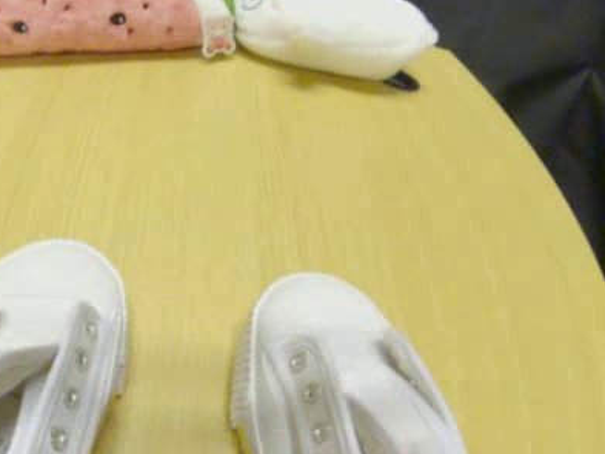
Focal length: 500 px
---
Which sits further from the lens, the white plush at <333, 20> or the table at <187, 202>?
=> the white plush
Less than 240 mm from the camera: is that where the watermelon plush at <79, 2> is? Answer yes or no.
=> no
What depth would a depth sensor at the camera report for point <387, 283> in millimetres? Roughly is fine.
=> 318 mm
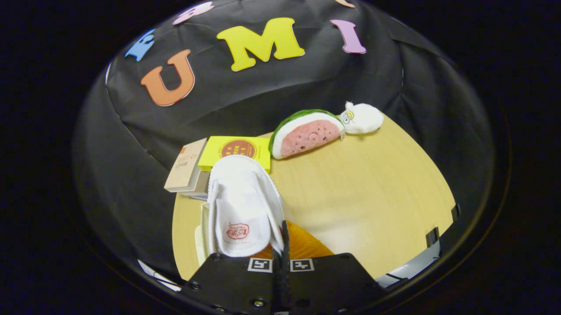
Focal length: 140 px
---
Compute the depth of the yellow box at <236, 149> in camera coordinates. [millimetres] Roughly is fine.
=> 514 mm
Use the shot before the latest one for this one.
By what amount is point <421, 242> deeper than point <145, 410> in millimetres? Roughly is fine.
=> 148 mm
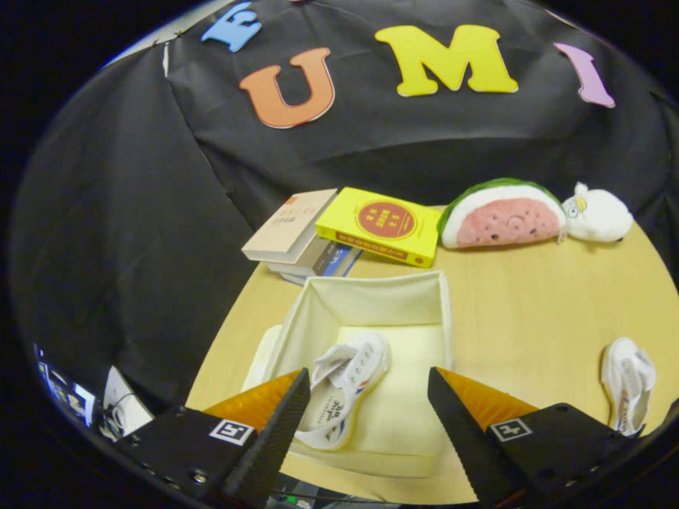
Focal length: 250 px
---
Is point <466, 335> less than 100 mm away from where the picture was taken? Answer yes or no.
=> no
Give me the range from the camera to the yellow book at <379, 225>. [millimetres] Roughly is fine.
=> 534 mm
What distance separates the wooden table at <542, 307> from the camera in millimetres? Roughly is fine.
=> 321 mm
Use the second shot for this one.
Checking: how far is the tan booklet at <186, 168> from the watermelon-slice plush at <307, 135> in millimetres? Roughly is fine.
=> 487 mm
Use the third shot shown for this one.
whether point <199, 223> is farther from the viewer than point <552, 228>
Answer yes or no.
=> yes
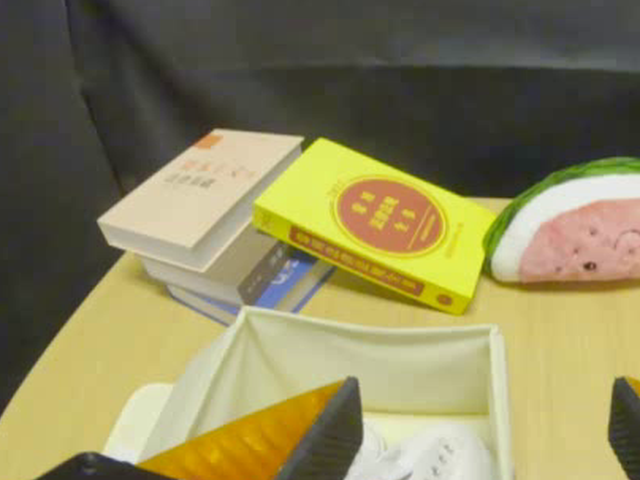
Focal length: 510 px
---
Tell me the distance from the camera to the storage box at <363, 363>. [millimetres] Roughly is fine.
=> 371 mm
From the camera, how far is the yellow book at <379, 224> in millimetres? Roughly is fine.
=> 585 mm
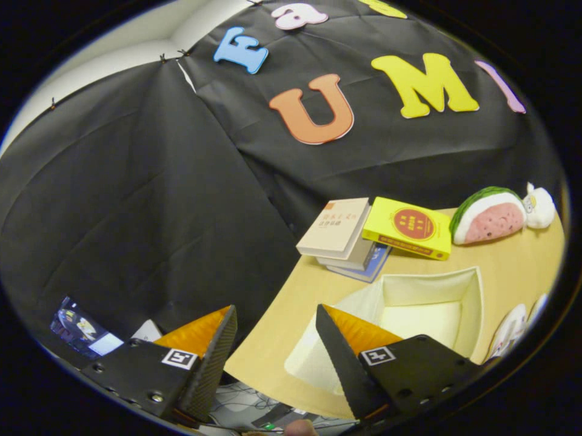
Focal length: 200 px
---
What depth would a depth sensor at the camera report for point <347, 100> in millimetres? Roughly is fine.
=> 597 mm
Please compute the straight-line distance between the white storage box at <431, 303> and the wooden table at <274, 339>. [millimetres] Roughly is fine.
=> 416 mm
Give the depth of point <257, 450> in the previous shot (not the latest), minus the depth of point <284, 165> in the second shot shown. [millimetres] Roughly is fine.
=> -412 mm
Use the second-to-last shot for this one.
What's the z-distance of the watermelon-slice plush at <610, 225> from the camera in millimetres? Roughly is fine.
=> 485 mm
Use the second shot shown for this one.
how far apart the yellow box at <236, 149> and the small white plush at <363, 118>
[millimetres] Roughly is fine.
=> 521 mm
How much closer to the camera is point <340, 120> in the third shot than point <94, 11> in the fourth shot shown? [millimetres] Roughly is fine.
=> 209 mm
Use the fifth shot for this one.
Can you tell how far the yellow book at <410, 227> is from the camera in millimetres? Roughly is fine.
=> 484 mm
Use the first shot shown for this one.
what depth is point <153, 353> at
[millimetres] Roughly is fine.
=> 235 mm
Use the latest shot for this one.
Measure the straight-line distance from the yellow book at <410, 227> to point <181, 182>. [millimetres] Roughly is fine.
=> 849 mm
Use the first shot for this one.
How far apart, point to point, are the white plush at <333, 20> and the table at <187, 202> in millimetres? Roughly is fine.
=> 264 mm
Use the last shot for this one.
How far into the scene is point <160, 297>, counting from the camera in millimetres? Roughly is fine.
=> 654 mm
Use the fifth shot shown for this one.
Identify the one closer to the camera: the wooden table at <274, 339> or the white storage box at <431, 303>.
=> the white storage box
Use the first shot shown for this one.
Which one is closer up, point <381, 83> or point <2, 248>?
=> point <2, 248>
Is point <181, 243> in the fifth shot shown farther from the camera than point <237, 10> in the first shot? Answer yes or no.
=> yes
